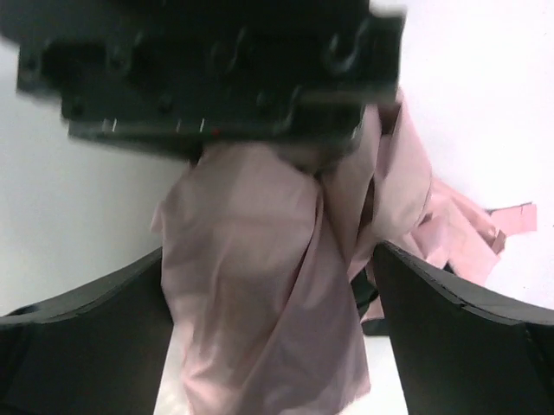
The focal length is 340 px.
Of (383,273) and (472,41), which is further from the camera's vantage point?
(472,41)

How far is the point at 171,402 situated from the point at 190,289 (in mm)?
84

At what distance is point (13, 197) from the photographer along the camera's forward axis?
0.119 metres

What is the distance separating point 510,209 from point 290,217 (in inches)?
13.27

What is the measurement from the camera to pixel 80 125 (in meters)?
0.077

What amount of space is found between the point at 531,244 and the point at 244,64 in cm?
45.3

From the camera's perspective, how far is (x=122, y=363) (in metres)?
0.091

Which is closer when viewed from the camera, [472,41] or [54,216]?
[54,216]

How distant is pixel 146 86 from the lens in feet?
0.223

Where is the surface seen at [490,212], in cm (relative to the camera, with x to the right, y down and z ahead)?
(20.5, 0.2, 32.9)

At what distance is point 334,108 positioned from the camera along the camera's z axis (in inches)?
2.99

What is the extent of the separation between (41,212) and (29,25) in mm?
79

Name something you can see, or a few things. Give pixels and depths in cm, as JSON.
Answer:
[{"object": "pink fabric", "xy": [268, 294], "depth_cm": 11.2}]

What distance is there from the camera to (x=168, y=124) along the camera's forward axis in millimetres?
71

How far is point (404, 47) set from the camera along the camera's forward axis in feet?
0.782

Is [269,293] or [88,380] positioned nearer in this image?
[88,380]

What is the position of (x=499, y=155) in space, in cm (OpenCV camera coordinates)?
(21.6, -5.4, 33.2)

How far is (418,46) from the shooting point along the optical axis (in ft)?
0.810
